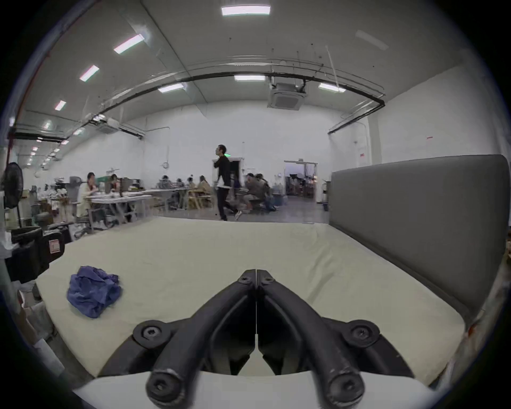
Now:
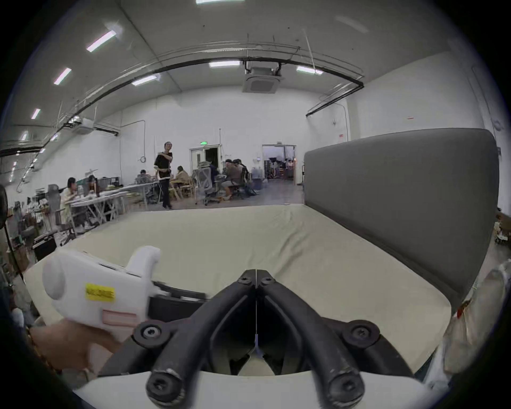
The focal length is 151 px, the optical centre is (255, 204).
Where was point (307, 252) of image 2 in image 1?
[336, 273]
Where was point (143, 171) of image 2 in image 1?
[165, 176]
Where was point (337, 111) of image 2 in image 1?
[358, 129]
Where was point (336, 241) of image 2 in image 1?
[362, 263]
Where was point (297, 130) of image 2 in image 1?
[318, 148]
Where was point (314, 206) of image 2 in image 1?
[339, 227]
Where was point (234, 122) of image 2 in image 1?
[258, 136]
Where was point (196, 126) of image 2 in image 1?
[220, 138]
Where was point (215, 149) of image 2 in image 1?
[237, 162]
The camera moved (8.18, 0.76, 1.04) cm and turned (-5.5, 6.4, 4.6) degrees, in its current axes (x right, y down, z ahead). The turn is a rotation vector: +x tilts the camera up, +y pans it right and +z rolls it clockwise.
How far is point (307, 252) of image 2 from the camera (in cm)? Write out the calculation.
Match in image 1: (336, 273)
Lens distortion: too large to triangulate
Estimated depth ≈ 59.0 cm
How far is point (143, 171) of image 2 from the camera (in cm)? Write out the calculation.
Match in image 1: (165, 176)
Lens distortion: too large to triangulate
Estimated depth ≈ 395.8 cm
